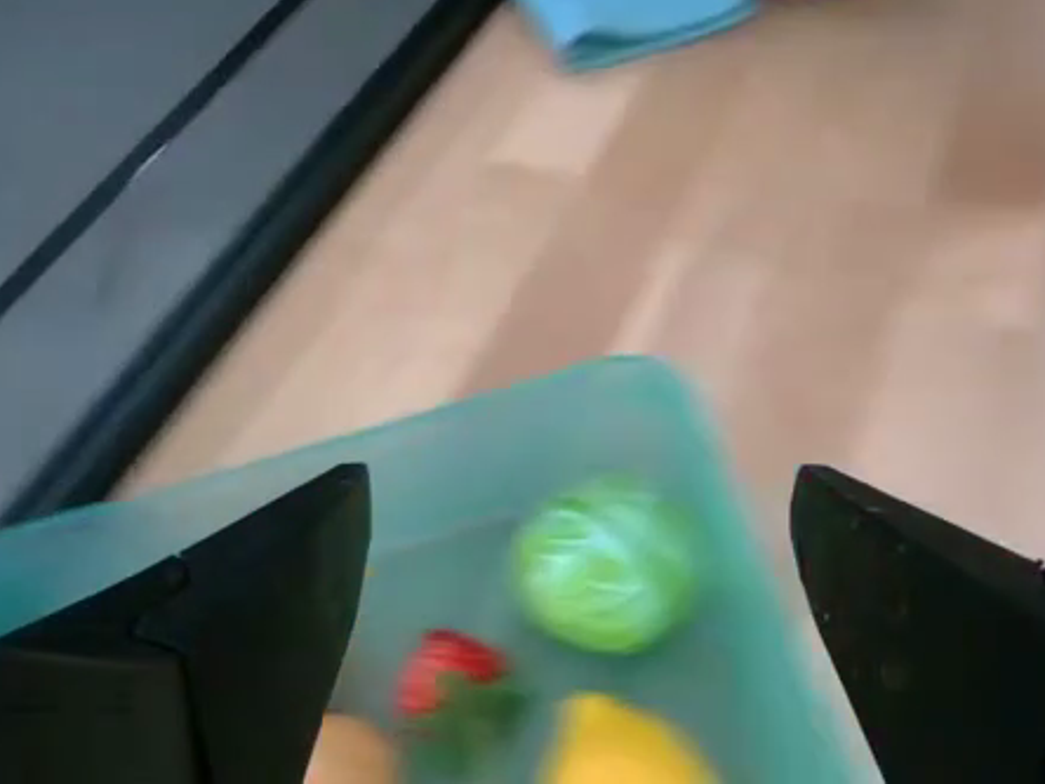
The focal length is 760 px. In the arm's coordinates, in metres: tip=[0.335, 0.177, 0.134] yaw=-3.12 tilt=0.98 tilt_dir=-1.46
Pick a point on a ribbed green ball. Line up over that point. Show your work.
Ribbed green ball: at (606, 566)
Spot straight below the gripper: (612, 691)
Gap right in the picture ≈ 0.001 m
Gap up in the picture ≈ 0.029 m
Picture right, in the arm's axes = (cos(yaw), sin(yaw)) = (cos(-3.12), sin(-3.12)) = (-1.000, -0.022)
Picture up, in the arm's axes = (-sin(yaw), cos(yaw)) = (0.022, -1.000)
Move = gap right × picture right + gap up × picture up = 0.001 × (-1.000, -0.022) + 0.029 × (0.022, -1.000) = (0.000, -0.029) m
New position = tip + move = (0.335, 0.177) + (0.000, -0.029) = (0.335, 0.148) m
Length of the move = √(0.000² + (-0.029)²) = 0.029 m
Lined up to begin with (within 0.02 m)? 0.029 ≥ 0.02, so no
